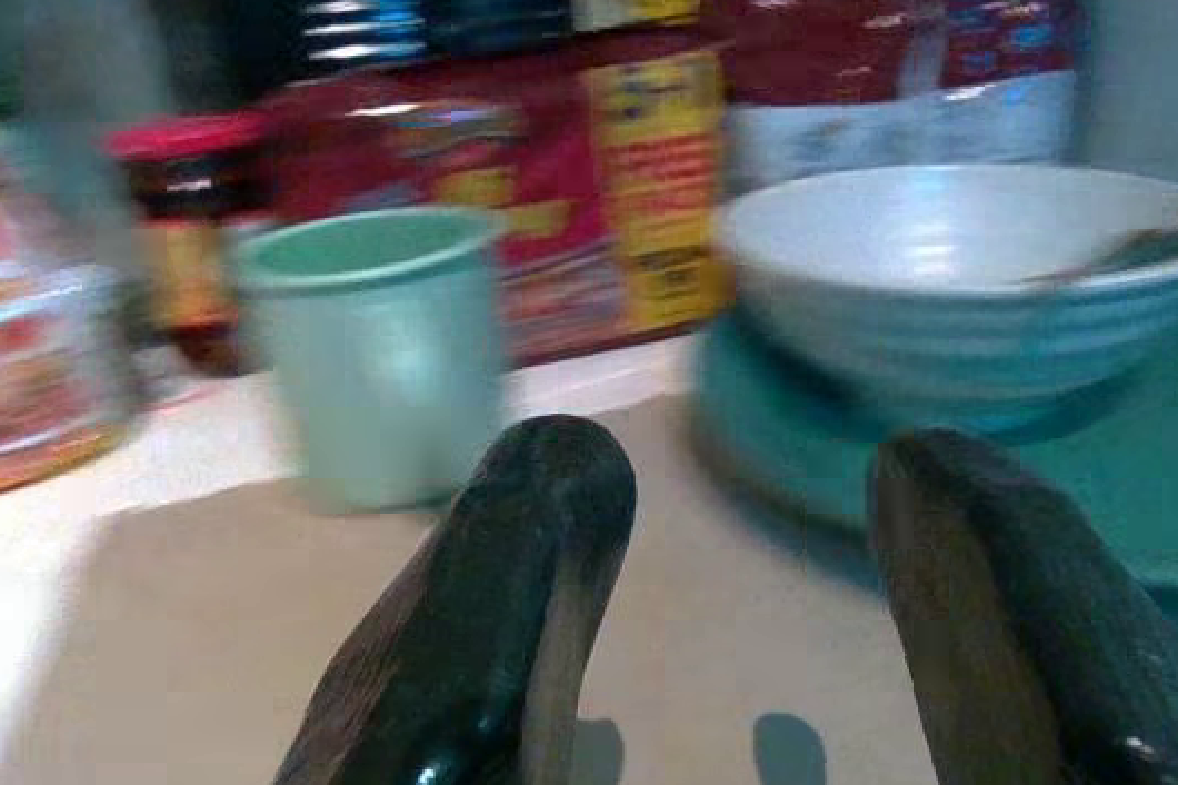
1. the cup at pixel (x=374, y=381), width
7.6 centimetres
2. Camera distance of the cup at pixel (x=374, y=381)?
26.2 centimetres
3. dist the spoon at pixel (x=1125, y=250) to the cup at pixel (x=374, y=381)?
25.1 centimetres
